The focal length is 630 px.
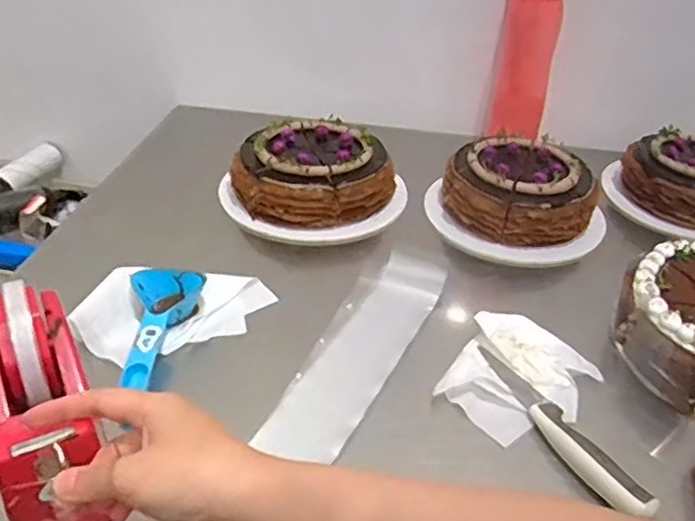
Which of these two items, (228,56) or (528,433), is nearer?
(528,433)

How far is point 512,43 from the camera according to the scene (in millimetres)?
799

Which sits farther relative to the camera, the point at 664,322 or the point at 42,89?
the point at 42,89

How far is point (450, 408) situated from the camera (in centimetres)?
49.7

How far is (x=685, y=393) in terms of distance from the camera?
47.8 centimetres

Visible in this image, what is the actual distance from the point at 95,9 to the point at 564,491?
0.983 m

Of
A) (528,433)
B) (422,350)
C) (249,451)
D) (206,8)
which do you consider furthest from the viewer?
(206,8)

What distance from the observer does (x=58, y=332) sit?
0.458 metres

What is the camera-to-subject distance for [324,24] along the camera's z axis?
98.7 centimetres

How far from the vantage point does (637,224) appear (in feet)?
2.418

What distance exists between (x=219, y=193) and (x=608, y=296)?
0.445m

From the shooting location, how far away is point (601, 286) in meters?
0.661

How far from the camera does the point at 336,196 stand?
68.4cm

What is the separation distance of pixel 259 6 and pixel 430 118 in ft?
1.020

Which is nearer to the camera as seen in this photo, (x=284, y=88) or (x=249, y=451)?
(x=249, y=451)

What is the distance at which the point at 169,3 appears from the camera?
3.384 feet

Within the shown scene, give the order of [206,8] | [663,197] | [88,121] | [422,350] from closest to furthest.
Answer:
[422,350] < [663,197] < [206,8] < [88,121]

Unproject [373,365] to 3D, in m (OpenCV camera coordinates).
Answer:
(0.023, 0.088, 0.538)

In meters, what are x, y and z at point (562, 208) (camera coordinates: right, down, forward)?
(0.227, -0.055, 0.643)

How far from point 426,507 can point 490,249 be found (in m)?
0.393

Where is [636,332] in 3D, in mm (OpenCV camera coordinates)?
(246, 62, 511)

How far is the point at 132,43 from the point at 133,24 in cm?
3.0

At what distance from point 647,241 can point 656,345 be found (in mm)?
288
